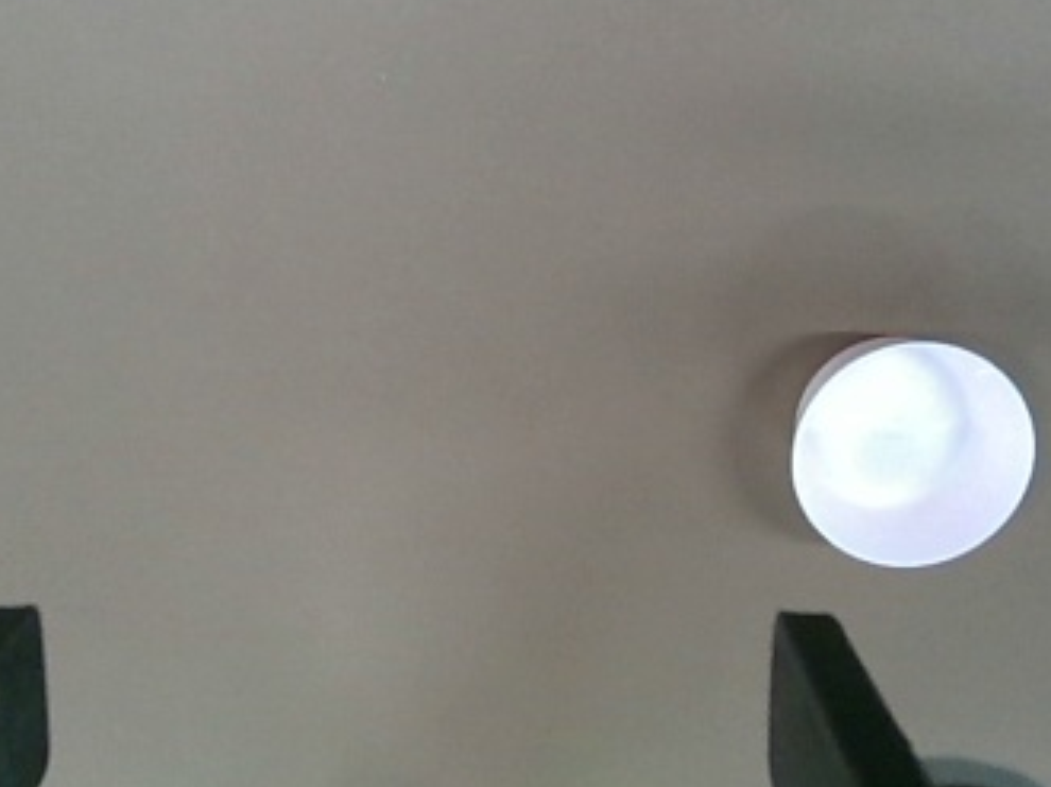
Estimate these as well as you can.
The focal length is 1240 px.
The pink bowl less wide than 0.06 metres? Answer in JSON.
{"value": false}
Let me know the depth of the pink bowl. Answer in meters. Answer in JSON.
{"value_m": 0.637}
